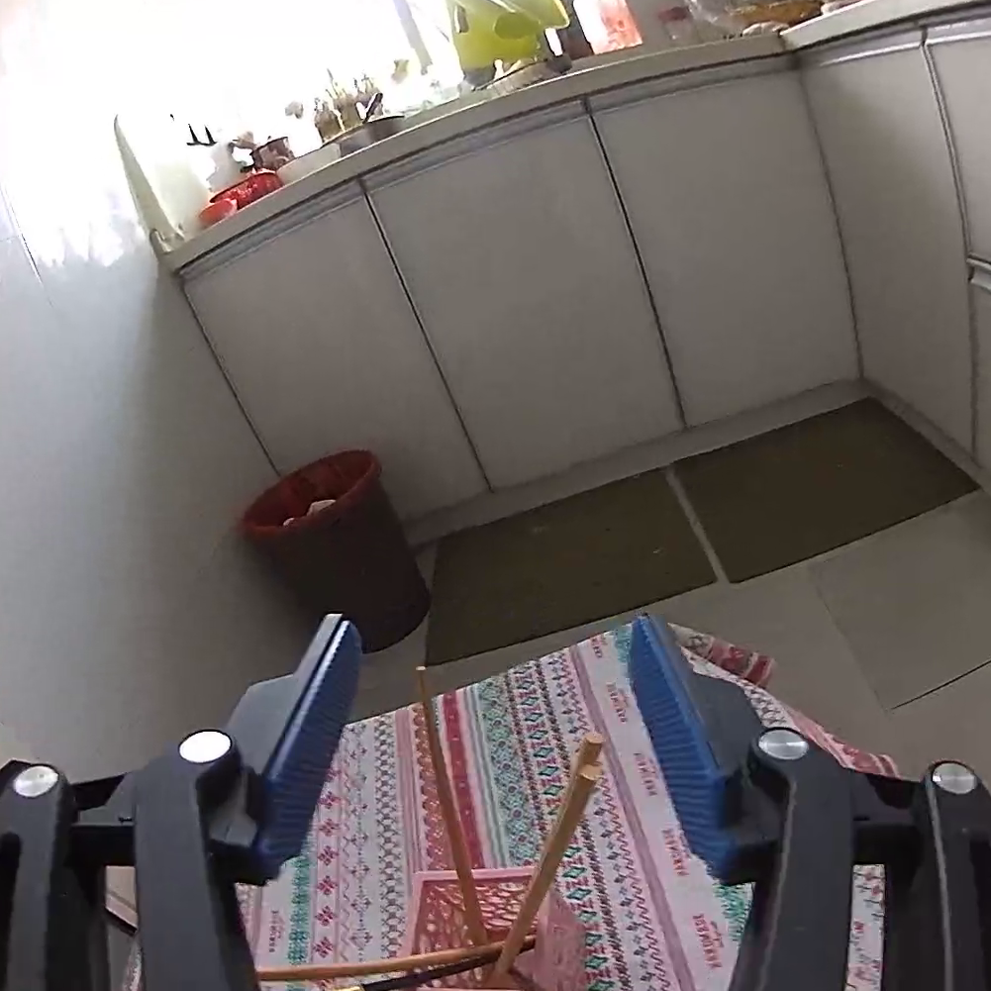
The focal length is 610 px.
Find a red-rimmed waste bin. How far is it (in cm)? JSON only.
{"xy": [328, 526], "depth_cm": 91.3}
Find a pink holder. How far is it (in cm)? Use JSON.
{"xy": [553, 964], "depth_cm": 23.2}
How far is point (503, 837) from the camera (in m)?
0.382
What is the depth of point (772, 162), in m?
0.881
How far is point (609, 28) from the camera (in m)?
1.200
